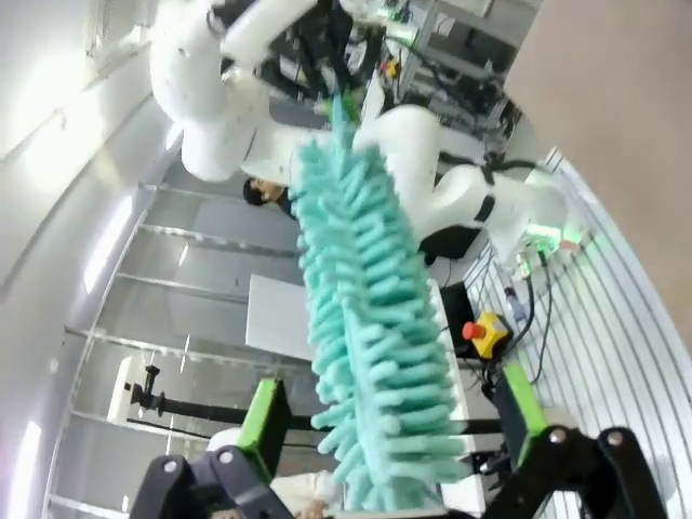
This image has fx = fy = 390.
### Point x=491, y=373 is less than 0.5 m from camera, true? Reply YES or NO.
NO

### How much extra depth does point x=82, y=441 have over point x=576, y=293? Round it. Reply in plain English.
Just about 1.6 m.

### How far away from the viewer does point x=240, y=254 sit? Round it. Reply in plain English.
It's roughly 3.8 m from the lens.

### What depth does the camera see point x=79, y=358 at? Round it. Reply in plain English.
The depth is 2.7 m.

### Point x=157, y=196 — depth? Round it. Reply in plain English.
About 3.8 m.

